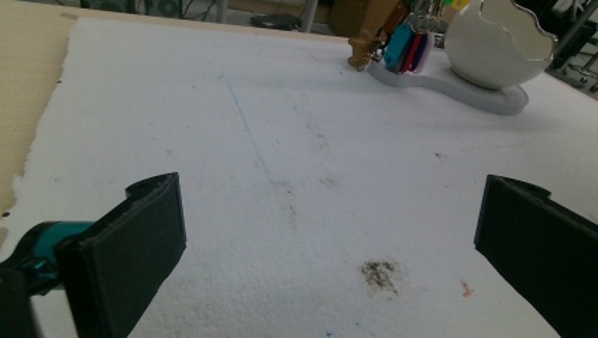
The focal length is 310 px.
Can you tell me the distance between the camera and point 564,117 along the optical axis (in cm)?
45.5

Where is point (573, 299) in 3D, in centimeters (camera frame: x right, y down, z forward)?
(5.5, 2.6, 6.1)

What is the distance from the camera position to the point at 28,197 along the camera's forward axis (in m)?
0.16

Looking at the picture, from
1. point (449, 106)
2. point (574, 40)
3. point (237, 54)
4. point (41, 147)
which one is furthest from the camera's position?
point (574, 40)

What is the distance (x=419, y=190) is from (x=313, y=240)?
4.23 inches

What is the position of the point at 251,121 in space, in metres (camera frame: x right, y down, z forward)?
(-0.039, -0.039, 0.255)

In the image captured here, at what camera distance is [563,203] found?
0.919 feet

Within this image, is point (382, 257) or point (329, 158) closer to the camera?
point (382, 257)

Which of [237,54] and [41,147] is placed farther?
[237,54]

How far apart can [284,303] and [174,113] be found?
167 millimetres

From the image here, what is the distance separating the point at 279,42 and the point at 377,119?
177 millimetres

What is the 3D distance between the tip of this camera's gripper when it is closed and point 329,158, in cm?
13.2

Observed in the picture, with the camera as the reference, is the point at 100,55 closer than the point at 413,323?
No

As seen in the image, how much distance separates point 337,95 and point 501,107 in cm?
23.0

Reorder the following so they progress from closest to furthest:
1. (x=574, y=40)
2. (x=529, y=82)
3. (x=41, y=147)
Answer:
(x=41, y=147) < (x=529, y=82) < (x=574, y=40)

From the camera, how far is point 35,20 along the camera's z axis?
0.33m

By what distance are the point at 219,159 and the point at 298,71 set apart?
17.8 cm

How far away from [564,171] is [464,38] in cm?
19.5

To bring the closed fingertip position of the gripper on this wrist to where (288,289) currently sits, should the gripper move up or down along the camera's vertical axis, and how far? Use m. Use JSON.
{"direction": "down", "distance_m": 0.055}

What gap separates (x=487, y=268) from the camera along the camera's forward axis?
0.20m

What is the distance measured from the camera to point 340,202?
0.696ft

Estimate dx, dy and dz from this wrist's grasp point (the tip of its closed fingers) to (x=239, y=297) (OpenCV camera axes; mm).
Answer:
(-39, 55, 35)

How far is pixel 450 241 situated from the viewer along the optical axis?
0.689 feet

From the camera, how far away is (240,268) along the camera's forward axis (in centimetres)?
16.0

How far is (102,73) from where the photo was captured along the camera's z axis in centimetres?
25.4

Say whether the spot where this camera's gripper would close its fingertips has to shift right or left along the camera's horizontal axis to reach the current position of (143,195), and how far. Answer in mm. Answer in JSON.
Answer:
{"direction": "left", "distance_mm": 45}

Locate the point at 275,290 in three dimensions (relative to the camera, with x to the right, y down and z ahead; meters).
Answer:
(-0.012, 0.062, 0.156)
